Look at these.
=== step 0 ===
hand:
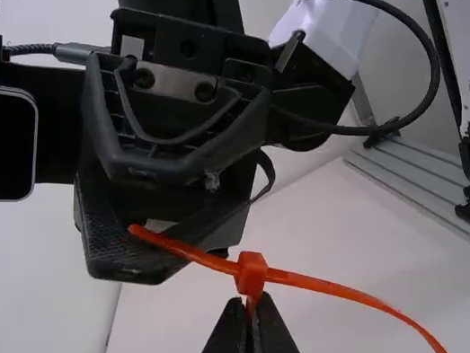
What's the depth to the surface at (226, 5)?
Approximately 0.222 m.
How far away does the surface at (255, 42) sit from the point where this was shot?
Approximately 0.149 m.
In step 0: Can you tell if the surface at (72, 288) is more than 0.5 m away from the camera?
Yes.
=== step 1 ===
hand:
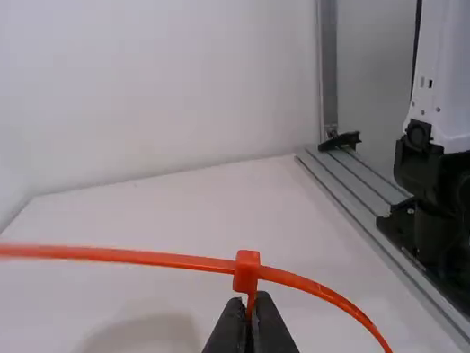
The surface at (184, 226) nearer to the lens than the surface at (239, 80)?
Yes.
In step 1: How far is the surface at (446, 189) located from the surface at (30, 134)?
Approximately 0.875 m.
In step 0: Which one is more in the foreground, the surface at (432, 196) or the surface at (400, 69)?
The surface at (432, 196).
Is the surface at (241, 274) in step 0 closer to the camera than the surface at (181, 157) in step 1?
Yes.
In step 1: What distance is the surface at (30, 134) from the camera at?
Approximately 0.854 m.
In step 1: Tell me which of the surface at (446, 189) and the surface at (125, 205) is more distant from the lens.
The surface at (125, 205).
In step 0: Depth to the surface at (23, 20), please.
Approximately 0.764 m.
